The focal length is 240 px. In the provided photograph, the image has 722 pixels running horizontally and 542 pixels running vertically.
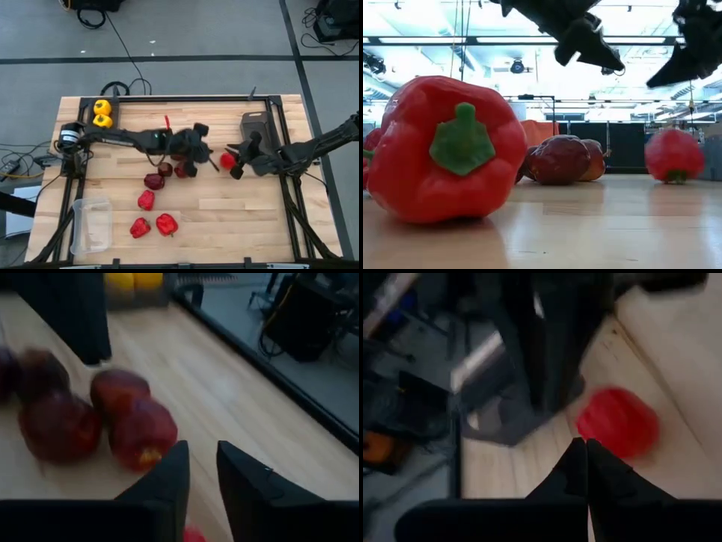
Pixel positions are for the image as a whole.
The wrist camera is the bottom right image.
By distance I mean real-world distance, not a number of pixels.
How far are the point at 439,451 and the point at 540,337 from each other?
230.2 cm

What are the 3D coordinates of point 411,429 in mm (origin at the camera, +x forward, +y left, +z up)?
(2186, 1115, -190)

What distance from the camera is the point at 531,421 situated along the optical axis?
14.63 inches

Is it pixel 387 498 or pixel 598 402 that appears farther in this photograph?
pixel 387 498

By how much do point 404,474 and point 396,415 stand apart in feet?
2.552

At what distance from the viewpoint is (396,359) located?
3.638m

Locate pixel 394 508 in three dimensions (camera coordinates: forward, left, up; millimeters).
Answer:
(2343, 1345, -930)

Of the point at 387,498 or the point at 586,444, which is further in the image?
the point at 387,498

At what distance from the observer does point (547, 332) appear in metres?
0.137

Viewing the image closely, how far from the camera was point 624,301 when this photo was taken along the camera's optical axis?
0.371 meters

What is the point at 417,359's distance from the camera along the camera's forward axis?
3.418 m

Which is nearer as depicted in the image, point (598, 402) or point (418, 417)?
point (598, 402)

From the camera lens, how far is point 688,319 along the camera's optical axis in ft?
0.947

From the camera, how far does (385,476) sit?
2750 millimetres

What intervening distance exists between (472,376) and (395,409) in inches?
71.69

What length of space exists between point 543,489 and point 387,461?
2909 mm

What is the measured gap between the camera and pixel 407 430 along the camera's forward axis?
2.180 meters
